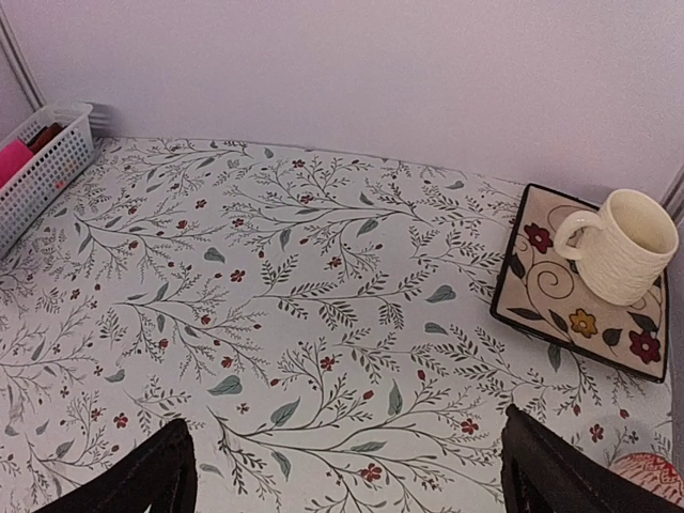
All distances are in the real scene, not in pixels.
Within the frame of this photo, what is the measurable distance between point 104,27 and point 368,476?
2.268ft

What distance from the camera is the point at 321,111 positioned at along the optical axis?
1.526 ft

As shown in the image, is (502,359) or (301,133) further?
(301,133)

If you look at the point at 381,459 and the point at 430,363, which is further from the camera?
the point at 430,363

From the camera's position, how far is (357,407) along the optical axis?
0.960 feet

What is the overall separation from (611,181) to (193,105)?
0.621 m

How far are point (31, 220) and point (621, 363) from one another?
33.62 inches

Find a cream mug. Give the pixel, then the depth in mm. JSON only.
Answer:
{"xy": [625, 246], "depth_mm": 270}

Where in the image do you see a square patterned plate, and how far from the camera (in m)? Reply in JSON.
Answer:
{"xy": [534, 282], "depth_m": 0.342}

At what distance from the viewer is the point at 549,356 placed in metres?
0.302

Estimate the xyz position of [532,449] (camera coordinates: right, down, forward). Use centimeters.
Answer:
(4.8, 5.0, 7.5)

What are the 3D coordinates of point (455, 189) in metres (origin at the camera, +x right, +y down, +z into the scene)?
(0.143, -0.082, 0.446)

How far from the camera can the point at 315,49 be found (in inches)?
15.45

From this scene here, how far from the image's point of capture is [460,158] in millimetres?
454

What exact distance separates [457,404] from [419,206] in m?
0.237

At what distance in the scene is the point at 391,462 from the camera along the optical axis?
0.857 feet

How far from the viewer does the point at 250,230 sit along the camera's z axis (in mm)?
426

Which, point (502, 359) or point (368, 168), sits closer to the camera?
point (502, 359)

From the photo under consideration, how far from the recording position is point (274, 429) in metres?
0.285
